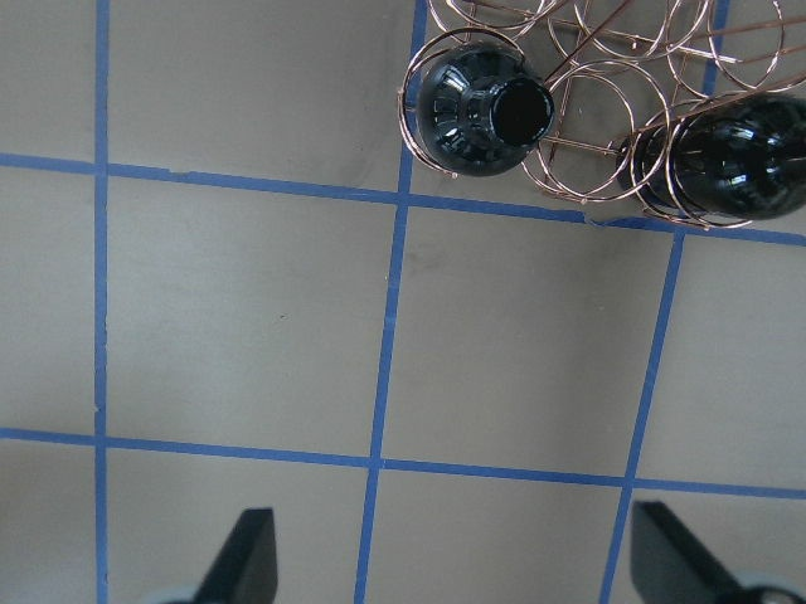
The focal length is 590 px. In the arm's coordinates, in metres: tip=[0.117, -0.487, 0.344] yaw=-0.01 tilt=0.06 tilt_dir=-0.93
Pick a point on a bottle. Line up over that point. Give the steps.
Bottle: at (485, 107)
Where the gripper would land: (406, 306)
Offset right in the image ~ 0.025 m
Offset up in the image ~ 0.122 m
Image right, in the arm's axes = (cos(yaw), sin(yaw)) = (cos(-0.01), sin(-0.01)) = (1.000, -0.010)
Image up, in the arm's axes = (-sin(yaw), cos(yaw)) = (0.010, 1.000)
Move = offset right * image right + offset up * image up = 0.025 * (1.000, -0.010) + 0.122 * (0.010, 1.000) = (0.026, 0.122) m
New position = tip + move = (0.117, -0.487) + (0.026, 0.122) = (0.143, -0.365) m
Distance to move = sqrt(0.026**2 + 0.122**2) = 0.125 m
Lined up before the move (within 0.02 m)? 0.125 >= 0.02, so no
